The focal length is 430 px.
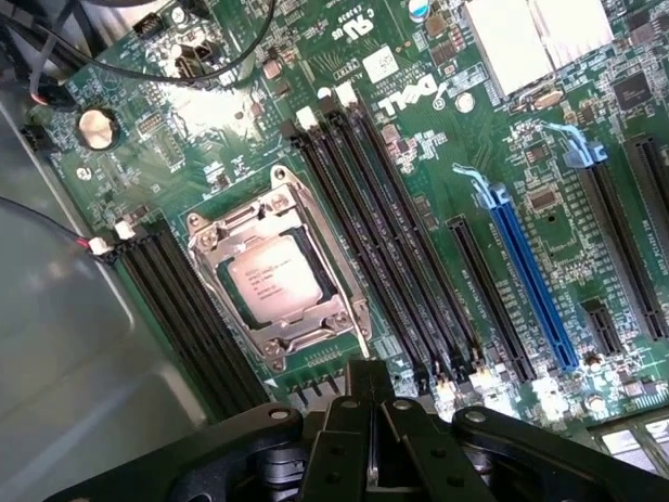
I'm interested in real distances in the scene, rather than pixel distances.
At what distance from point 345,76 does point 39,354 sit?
0.193m

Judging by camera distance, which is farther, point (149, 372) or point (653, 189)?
point (149, 372)

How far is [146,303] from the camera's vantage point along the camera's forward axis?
9.91 inches

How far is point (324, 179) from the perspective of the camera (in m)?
0.210

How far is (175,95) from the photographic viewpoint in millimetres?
219

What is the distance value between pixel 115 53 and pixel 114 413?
0.614 feet

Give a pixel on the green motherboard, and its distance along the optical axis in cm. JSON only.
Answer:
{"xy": [421, 133], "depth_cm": 20.1}

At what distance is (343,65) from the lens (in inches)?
7.87

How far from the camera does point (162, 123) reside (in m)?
0.225

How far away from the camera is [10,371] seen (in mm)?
181

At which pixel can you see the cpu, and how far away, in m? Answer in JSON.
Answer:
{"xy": [274, 280], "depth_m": 0.226}

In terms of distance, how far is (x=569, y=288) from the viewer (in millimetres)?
207

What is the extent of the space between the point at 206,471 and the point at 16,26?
25.7cm

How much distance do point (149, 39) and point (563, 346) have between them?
255 mm

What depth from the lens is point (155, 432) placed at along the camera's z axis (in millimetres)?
239

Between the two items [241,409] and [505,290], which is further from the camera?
[241,409]

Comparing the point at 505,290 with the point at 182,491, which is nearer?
the point at 182,491

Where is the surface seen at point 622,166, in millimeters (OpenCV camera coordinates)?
(128, -37, 188)

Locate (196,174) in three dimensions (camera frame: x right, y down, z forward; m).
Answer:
(-0.074, -0.041, 0.228)
